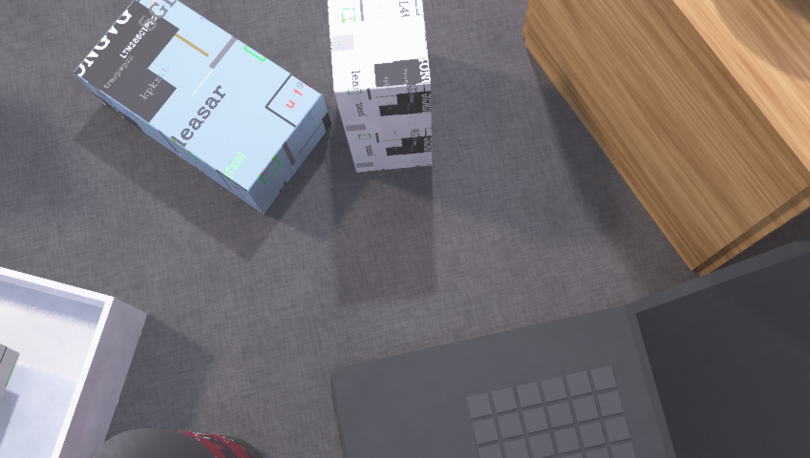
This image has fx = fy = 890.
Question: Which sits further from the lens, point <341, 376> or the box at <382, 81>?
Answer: Point <341, 376>

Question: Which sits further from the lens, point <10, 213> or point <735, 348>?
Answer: Point <10, 213>

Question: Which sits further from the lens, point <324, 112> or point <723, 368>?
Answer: Point <324, 112>

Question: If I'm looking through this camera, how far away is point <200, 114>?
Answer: 67.2 cm

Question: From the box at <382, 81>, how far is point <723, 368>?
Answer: 29.9 cm

